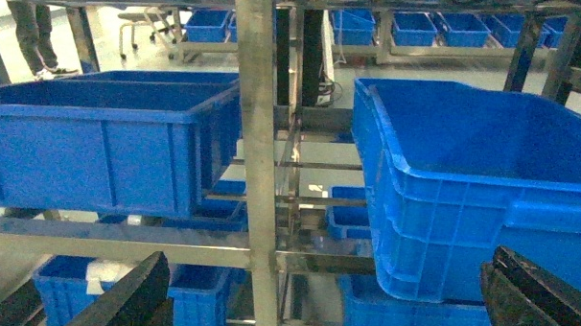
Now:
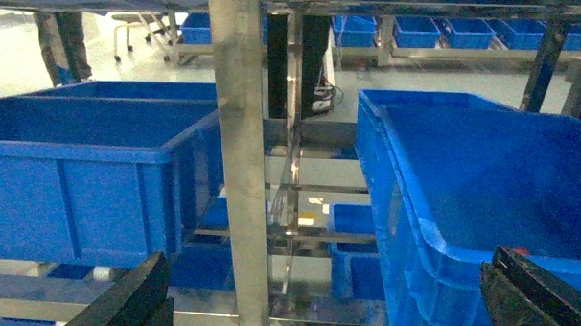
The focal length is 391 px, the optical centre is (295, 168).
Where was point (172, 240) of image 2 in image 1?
[193, 194]
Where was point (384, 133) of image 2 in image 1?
[373, 107]
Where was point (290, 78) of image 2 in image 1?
[291, 70]
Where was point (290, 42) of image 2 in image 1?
[291, 36]
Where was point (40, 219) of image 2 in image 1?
[84, 173]
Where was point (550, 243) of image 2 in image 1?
hidden
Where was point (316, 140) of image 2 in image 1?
[316, 125]
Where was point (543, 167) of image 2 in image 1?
[513, 139]
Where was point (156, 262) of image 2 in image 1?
on the gripper
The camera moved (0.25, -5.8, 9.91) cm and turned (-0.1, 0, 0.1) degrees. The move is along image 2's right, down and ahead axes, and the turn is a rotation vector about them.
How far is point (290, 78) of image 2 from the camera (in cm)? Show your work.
In image 1: (291, 70)
Lens distortion: small
With the camera's turn undone = (291, 70) rotated by (0.1, 0, -0.1) degrees = (291, 69)
Shift in y = 69 − 78 = -9 px, too small to triangulate
Depth by eye ≈ 107.0 cm
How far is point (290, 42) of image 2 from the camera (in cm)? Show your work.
In image 1: (291, 36)
Lens distortion: small
With the camera's turn undone = (291, 36) rotated by (0.1, 0, -0.1) degrees = (291, 35)
Shift in y = 35 − 42 = -7 px, too small to triangulate
Depth by eye ≈ 102.7 cm
